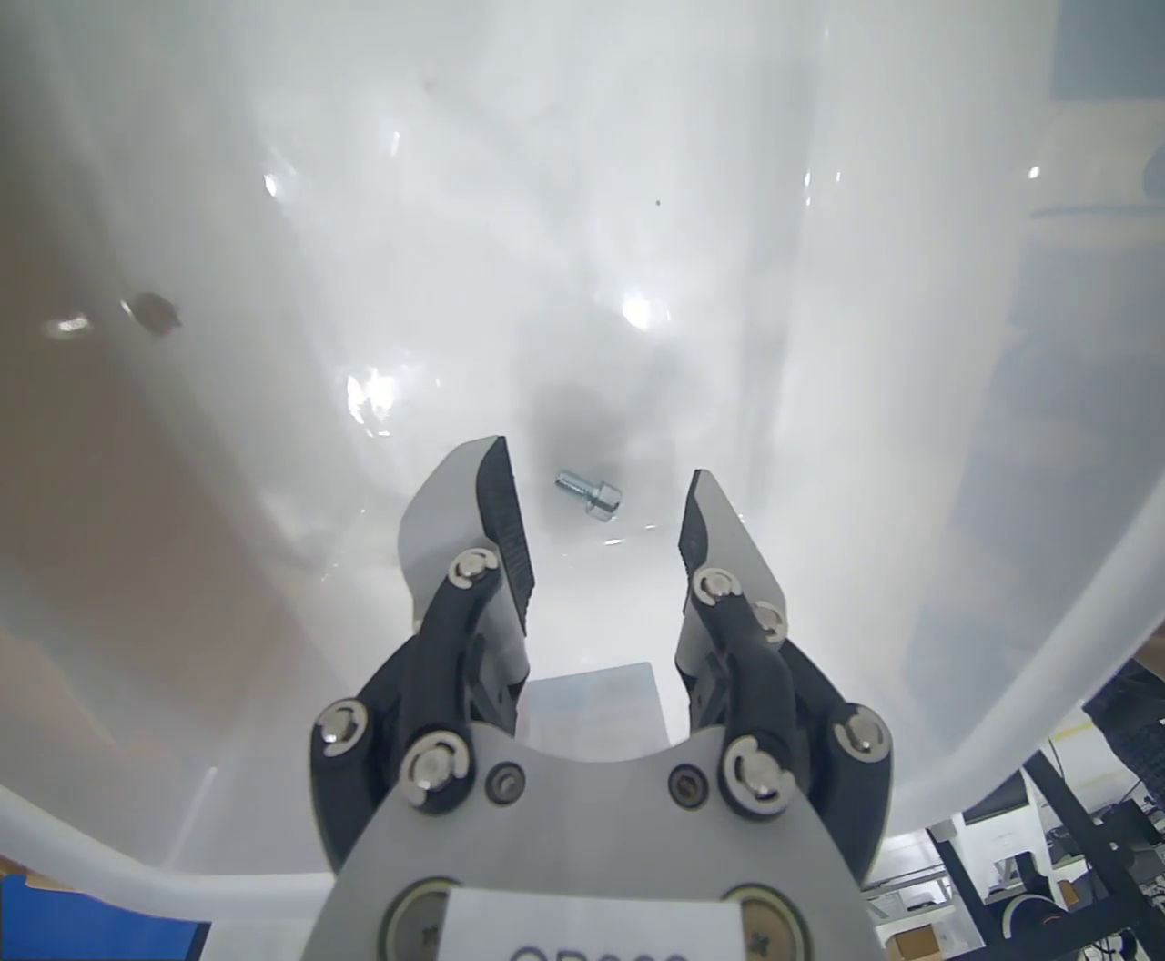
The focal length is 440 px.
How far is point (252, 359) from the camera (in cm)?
12.0
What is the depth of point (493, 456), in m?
0.117
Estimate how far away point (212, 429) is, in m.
0.129
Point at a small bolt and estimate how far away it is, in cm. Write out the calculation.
Location: (589, 497)
Opposite edges: (555, 480), (617, 509)
Apparent size = √((617 - 555)² + (509 - 480)²) = 68 px
True size ≈ 2.4 cm
Distance = focal length · true size / apparent size = 440 · 2.4 / 68 = 15.5 cm
